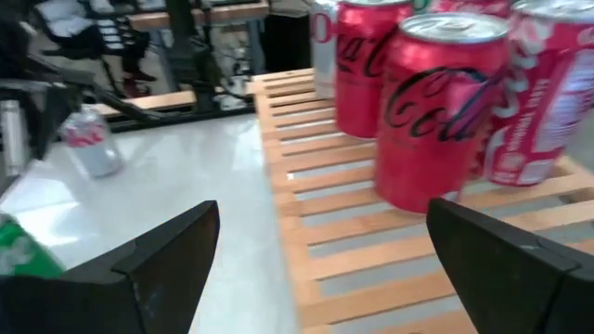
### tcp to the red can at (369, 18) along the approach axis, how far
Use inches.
6.4 inches.

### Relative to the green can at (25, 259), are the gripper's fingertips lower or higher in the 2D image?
Higher.

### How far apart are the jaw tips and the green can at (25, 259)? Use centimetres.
38.0 centimetres.

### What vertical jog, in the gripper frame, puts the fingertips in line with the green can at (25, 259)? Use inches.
6.0 inches down.

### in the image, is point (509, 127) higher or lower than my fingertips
Higher.

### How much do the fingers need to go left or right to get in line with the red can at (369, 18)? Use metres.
0.046 metres to the right.

